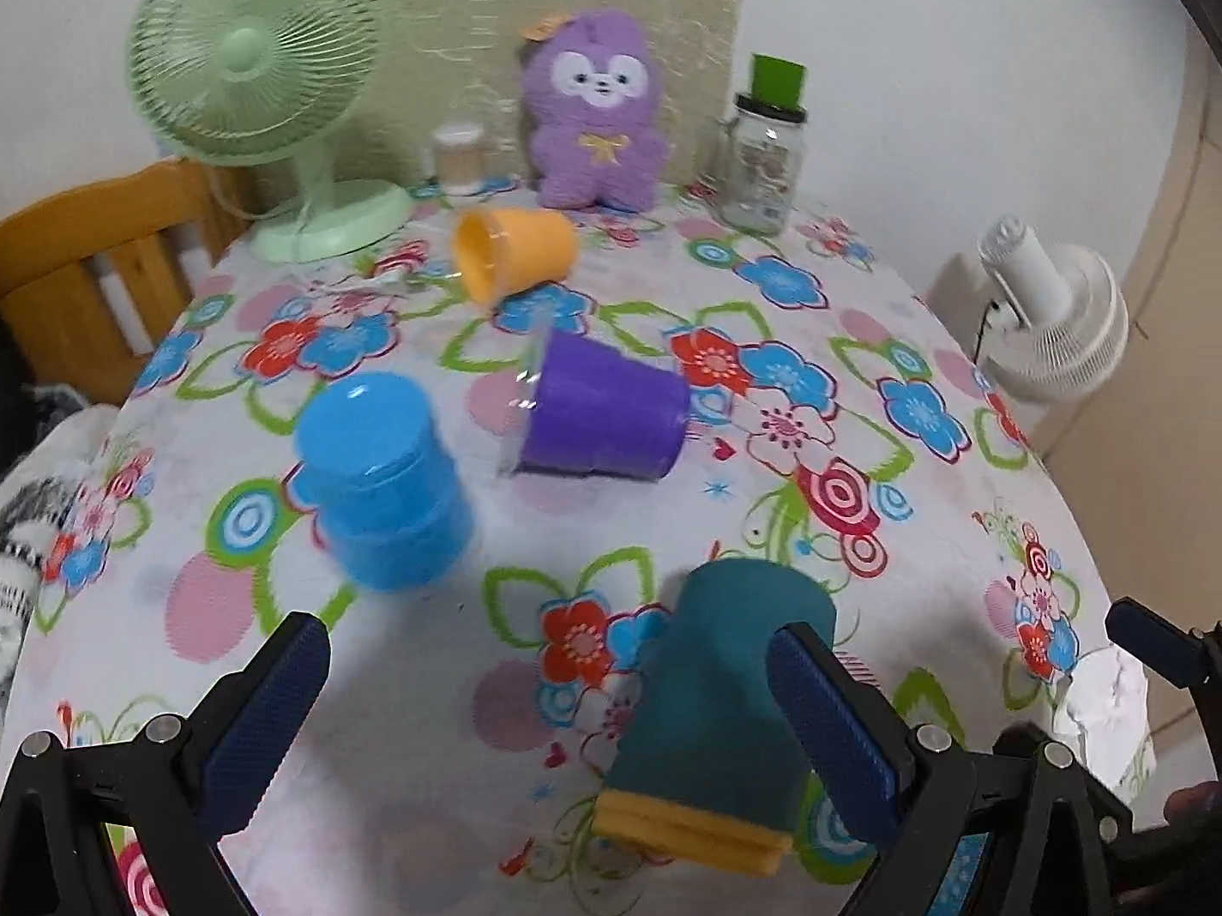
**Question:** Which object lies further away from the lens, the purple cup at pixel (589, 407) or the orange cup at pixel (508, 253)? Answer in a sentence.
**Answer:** The orange cup is the farther one.

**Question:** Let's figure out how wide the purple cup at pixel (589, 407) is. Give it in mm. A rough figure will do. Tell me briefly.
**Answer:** Around 78 millimeters, I'd say.

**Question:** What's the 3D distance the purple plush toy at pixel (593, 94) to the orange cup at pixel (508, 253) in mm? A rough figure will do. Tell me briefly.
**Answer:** approx 241 millimeters

